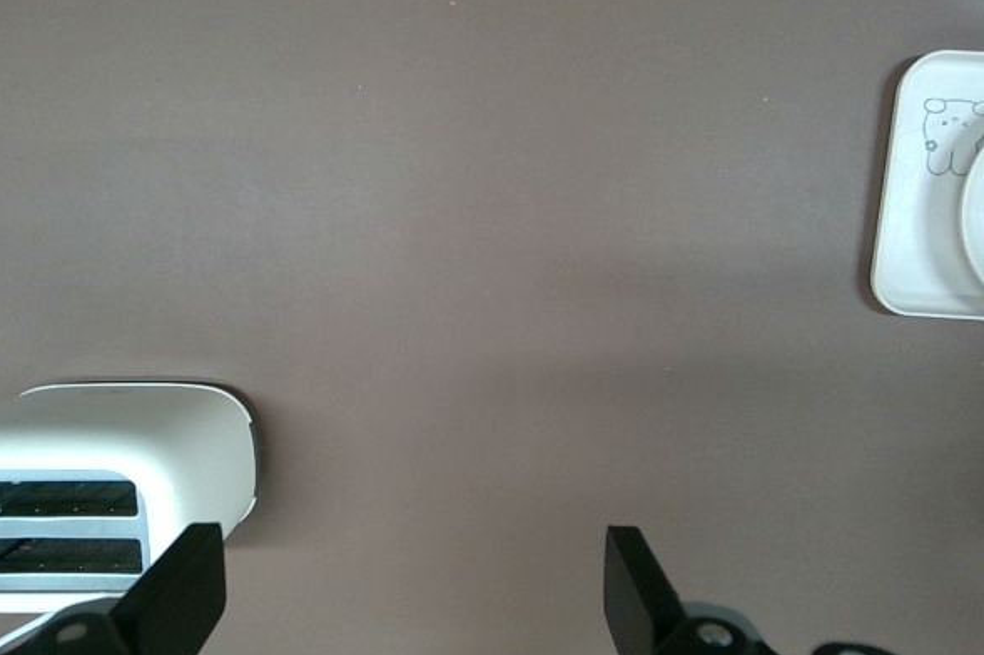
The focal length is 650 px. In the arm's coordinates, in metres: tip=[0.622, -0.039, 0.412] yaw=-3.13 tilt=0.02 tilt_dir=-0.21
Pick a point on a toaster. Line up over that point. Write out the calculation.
Toaster: pixel (91, 493)
Going straight down, the gripper lands at: (452, 350)
Gap right in the image: about -0.272 m
Gap up in the image: about -0.089 m
Image right, in the arm's axes = (cos(yaw), sin(yaw)) = (cos(-3.13), sin(-3.13)) = (-1.000, -0.012)
Image up, in the arm's axes = (-sin(yaw), cos(yaw)) = (0.012, -1.000)
Move = gap right * image right + gap up * image up = -0.272 * (-1.000, -0.012) + (-0.089) * (0.012, -1.000) = (0.271, 0.092) m
Target = tip + move = (0.622, -0.039) + (0.271, 0.092) = (0.893, 0.053) m
Length of the move = sqrt(0.271^2 + 0.092^2) = 0.286 m
Lined up before moving (within 0.02 m)? 0.286 >= 0.02, so no
